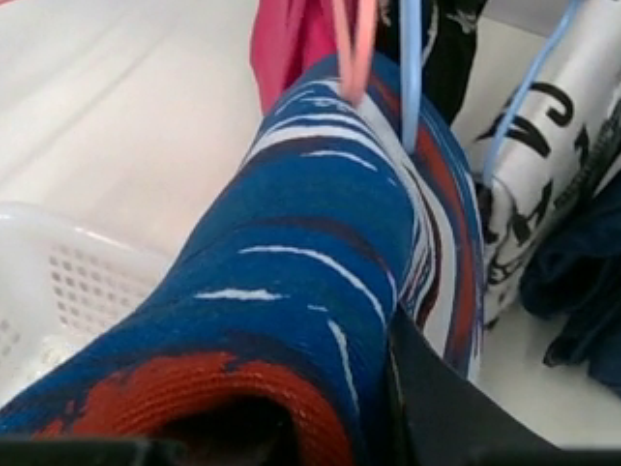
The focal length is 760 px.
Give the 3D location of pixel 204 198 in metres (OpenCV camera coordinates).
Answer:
(-0.084, -0.028, 0.611)

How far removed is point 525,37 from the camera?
71.4 cm

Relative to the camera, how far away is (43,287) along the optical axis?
496 millimetres

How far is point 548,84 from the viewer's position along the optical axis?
1.001ft

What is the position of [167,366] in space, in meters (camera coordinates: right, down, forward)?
(-0.017, 0.016, 0.091)

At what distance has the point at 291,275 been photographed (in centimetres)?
11.0

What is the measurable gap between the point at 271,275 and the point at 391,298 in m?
0.026

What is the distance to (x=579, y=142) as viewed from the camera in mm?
316

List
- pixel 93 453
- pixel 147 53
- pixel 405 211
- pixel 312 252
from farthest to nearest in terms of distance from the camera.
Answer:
pixel 147 53 → pixel 405 211 → pixel 312 252 → pixel 93 453

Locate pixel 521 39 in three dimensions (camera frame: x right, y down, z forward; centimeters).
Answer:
(20.3, -18.6, 71.2)

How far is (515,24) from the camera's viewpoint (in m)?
0.737

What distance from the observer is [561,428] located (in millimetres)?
491

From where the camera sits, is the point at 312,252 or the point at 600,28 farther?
the point at 600,28

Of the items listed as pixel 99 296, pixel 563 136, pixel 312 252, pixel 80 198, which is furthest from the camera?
pixel 80 198

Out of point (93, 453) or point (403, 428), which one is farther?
point (403, 428)

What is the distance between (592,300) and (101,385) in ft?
1.140

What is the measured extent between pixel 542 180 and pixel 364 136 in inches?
6.51

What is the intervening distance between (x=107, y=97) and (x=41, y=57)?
8.7cm

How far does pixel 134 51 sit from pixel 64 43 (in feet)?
0.221

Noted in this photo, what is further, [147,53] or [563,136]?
[147,53]

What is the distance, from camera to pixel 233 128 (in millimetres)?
653

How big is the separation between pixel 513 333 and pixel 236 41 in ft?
1.250

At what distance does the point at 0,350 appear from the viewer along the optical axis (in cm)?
50.4
